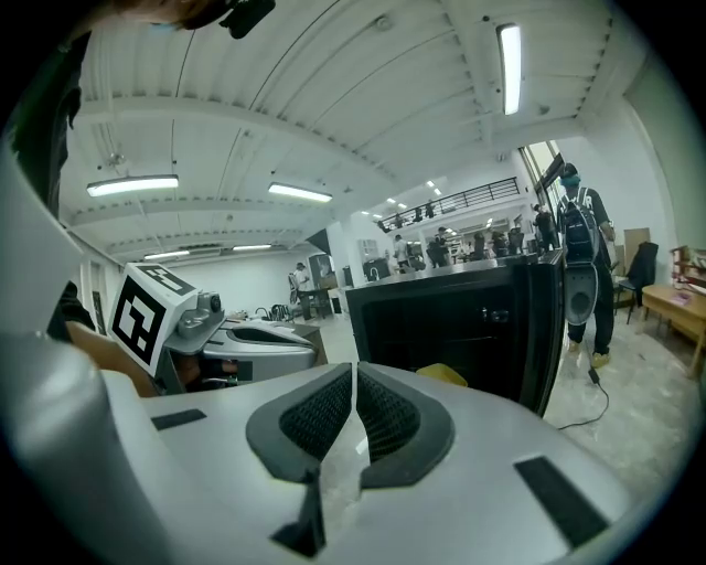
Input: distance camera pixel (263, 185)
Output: 2460 mm
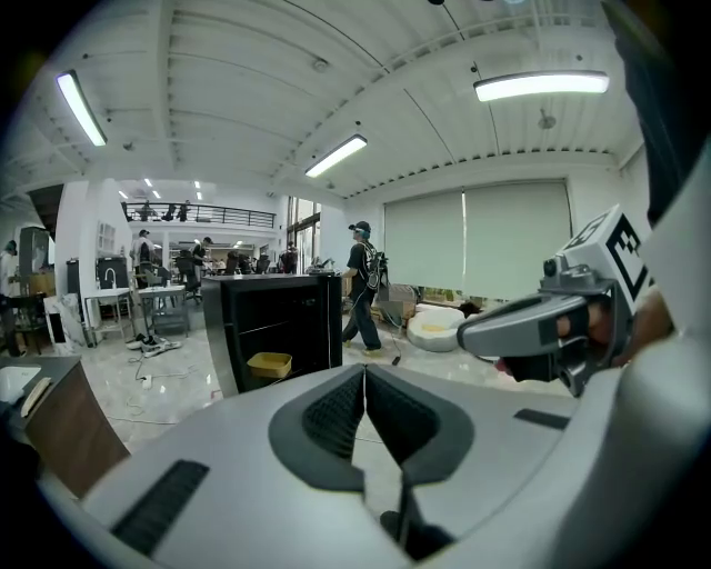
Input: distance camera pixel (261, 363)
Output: 579 mm
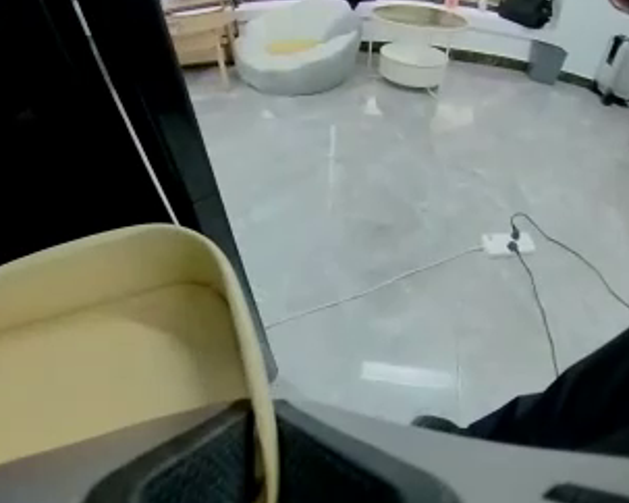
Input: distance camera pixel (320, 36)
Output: 1960 mm
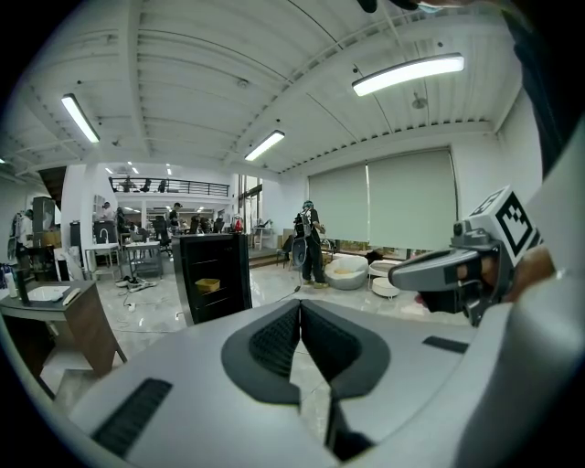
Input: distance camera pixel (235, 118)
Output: 1811 mm
